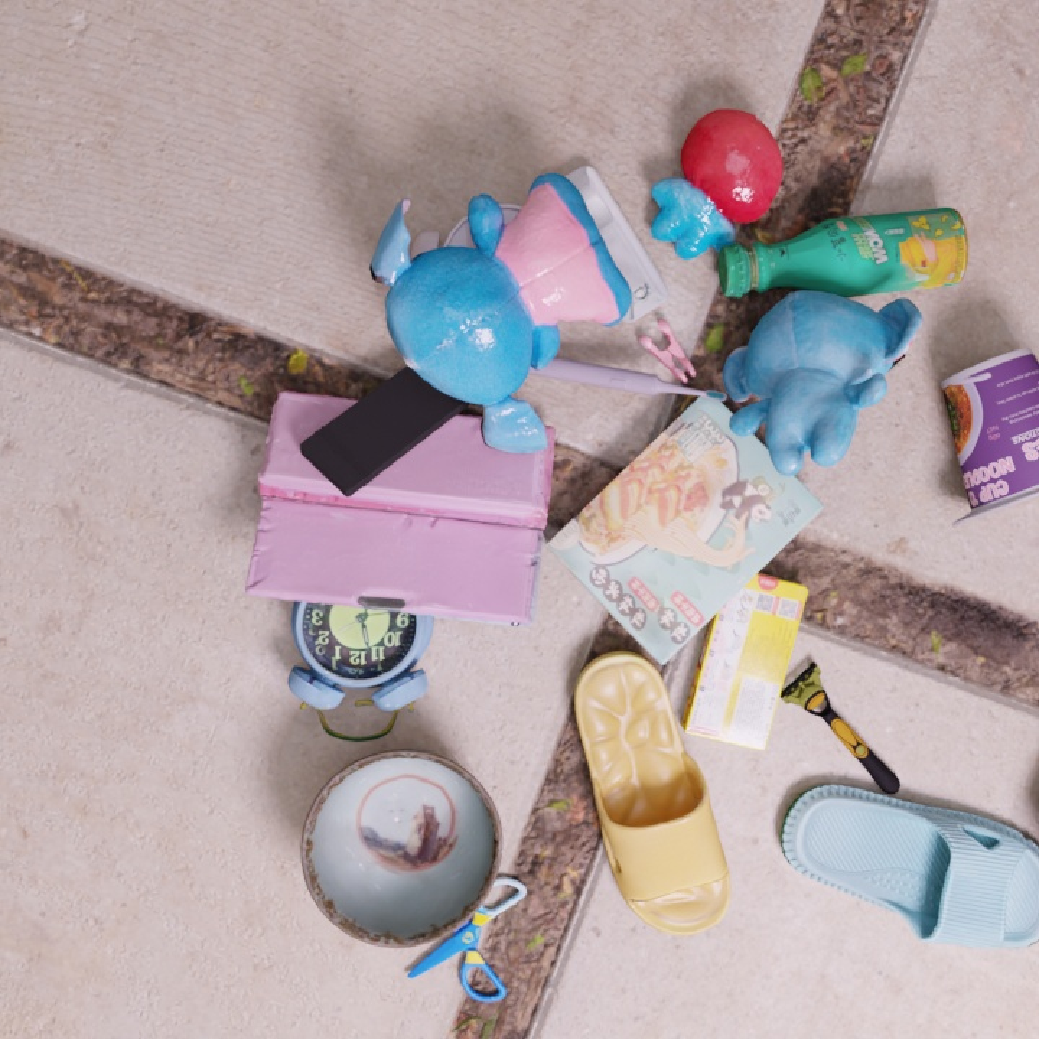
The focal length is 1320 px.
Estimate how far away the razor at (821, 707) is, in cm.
118.9
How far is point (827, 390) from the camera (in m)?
1.033
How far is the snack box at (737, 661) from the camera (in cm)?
116.6
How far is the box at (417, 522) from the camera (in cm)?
107.2
